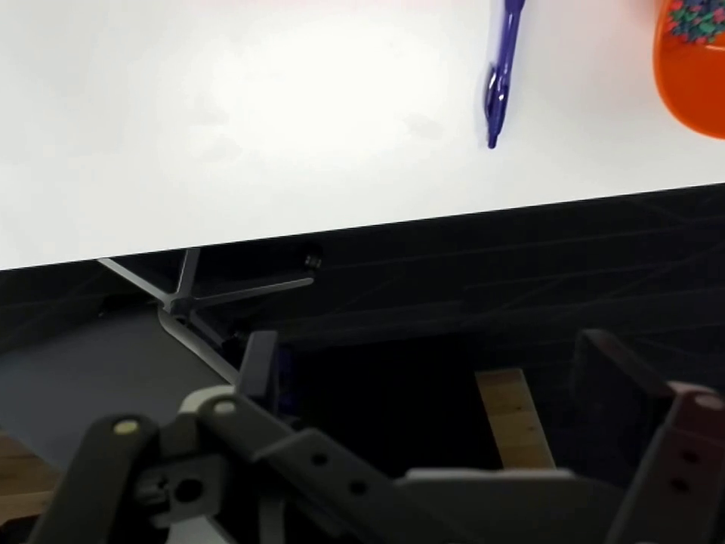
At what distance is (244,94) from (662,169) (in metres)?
0.326

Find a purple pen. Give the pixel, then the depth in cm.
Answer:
(501, 83), 37.4 cm

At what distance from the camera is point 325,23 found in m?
0.340

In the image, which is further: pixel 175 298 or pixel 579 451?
pixel 579 451

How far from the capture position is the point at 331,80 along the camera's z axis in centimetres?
36.7

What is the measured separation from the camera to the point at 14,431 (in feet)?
3.459

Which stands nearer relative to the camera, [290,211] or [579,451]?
[290,211]

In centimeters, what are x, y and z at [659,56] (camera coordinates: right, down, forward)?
(16.0, -11.7, 31.2)

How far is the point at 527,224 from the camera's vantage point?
149.4cm

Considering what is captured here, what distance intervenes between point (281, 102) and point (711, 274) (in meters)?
1.731

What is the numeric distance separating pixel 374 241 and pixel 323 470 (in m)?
1.399

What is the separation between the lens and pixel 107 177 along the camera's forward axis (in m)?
0.401

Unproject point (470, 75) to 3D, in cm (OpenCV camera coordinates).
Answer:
(7.2, -13.1, 37.6)

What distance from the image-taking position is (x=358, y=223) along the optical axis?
18.08 inches

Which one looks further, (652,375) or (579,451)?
(579,451)

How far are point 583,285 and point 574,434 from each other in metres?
0.817

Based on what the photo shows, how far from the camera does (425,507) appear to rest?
80 mm

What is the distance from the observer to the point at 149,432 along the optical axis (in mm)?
105
